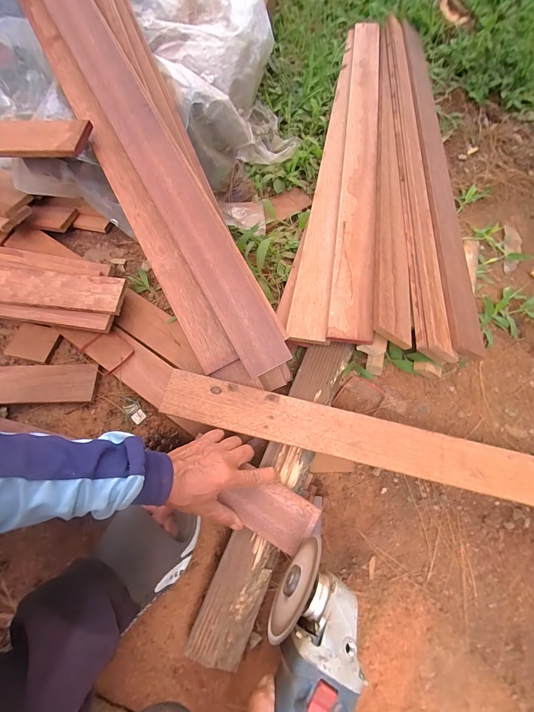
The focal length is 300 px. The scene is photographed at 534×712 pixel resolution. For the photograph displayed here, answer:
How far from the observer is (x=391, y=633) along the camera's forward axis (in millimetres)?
392

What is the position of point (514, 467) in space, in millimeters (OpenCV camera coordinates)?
(336, 151, 410)

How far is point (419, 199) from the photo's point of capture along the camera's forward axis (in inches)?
21.01

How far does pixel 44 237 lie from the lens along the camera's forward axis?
601 mm

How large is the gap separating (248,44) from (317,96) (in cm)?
20.5

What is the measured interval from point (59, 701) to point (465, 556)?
0.471 m

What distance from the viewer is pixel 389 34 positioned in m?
0.807

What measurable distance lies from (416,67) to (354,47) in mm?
164

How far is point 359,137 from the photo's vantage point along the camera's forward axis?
60.9 centimetres

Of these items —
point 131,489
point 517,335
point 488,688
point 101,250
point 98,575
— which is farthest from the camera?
point 101,250

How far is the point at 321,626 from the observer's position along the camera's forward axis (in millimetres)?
292

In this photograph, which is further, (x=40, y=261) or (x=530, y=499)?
(x=40, y=261)

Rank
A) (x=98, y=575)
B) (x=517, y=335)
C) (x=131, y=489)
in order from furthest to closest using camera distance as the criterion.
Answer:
(x=517, y=335) > (x=98, y=575) > (x=131, y=489)

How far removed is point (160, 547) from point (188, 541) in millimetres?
36

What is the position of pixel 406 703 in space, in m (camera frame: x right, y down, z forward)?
(0.169, 0.422, 0.366)

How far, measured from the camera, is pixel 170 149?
1.475ft

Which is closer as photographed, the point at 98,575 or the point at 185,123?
the point at 98,575

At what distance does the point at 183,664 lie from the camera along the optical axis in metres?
0.366

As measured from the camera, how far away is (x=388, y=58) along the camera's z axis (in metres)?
0.745

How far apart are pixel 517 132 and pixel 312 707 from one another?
108.1 centimetres

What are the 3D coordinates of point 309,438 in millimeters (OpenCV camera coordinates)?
(58, 114, 414)

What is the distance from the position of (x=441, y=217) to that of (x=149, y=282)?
547 mm

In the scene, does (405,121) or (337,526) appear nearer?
(337,526)
